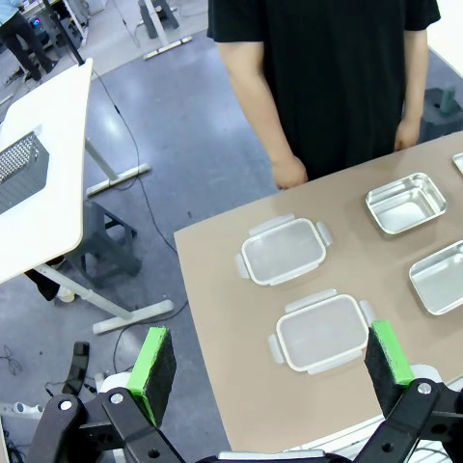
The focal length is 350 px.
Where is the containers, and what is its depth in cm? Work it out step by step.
Location: (406, 203)
Edge pixels: (396, 180), (416, 225)
Size in pixels = sqrt((416 - 396)**2 + (225 - 180)**2) = 49 px
Physical size ~ 12.3 cm
Distance = focal length * physical size / size in pixels = 350 * 12.3 / 49 = 87.9 cm
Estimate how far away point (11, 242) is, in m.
1.00
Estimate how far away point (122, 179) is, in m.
2.20
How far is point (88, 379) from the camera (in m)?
1.64
